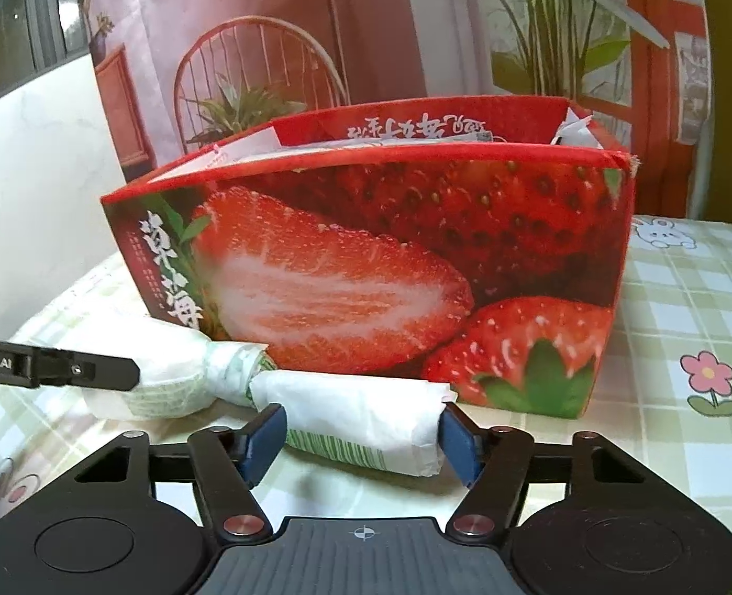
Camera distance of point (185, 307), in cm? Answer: 25.4
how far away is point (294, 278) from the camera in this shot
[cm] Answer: 19.4
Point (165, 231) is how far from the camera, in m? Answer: 0.217
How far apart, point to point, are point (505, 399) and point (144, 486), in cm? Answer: 17.0
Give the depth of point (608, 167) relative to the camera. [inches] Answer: 4.3
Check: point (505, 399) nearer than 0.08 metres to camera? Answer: No
